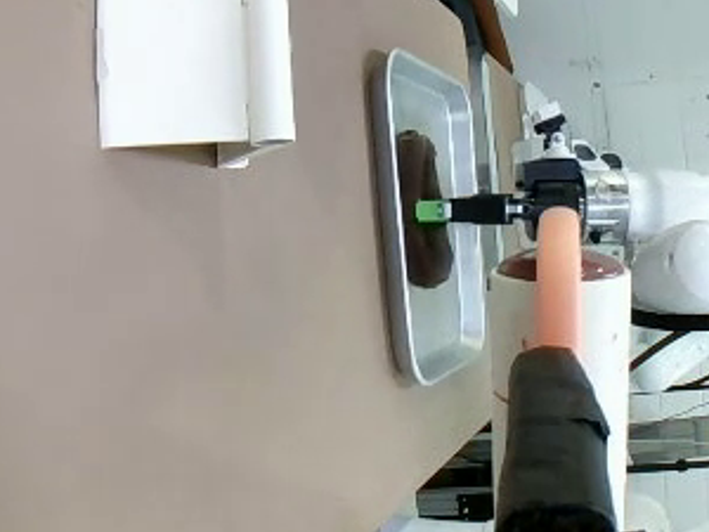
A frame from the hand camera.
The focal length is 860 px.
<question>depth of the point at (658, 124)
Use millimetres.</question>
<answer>Approx. 3544mm.</answer>
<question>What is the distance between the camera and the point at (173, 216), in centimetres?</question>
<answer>Approx. 52.8cm.</answer>
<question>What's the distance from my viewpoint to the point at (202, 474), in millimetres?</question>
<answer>Approx. 529mm.</answer>
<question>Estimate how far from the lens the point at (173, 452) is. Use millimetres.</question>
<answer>Approx. 503mm.</answer>
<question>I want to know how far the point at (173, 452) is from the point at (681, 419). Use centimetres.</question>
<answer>Approx. 259.7cm.</answer>
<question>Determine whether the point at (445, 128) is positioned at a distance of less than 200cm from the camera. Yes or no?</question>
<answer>Yes.</answer>
